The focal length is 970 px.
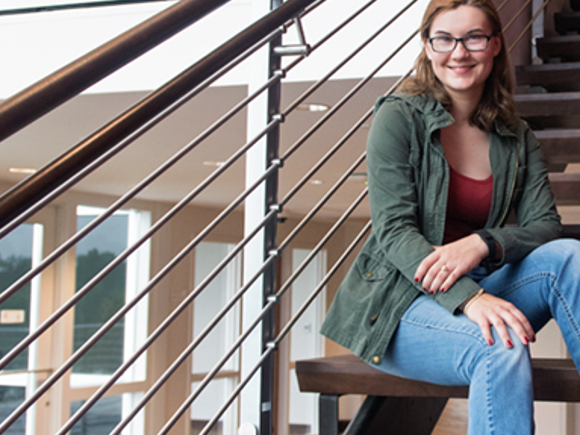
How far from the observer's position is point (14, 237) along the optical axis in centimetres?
813

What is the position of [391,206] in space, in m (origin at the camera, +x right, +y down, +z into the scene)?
(0.18, -0.02, 1.70)

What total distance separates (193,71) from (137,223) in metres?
7.52

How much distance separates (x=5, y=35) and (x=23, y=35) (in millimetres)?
82

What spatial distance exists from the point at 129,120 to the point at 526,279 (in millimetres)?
734

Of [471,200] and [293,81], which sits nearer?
[471,200]

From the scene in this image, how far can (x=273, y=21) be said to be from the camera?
1661 millimetres

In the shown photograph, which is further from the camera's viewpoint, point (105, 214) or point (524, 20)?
point (524, 20)

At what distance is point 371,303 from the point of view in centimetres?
165

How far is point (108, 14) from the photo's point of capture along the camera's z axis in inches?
136

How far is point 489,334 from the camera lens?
4.77ft

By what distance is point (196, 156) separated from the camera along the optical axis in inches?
239

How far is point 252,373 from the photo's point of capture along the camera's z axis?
5.54ft

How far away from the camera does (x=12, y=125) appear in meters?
1.11

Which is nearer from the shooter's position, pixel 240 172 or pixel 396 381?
pixel 396 381

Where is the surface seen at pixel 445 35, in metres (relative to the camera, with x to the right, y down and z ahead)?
(0.29, -0.34, 1.80)

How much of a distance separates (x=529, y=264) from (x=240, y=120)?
9.76 ft

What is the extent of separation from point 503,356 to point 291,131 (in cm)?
317

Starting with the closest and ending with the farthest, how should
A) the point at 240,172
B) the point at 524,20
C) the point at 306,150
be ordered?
the point at 524,20, the point at 306,150, the point at 240,172

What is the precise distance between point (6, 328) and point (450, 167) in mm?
6938

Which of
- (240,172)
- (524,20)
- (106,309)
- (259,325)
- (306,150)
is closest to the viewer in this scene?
(259,325)

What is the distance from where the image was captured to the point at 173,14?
1425 millimetres

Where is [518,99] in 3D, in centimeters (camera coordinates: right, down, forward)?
(68, -35, 283)
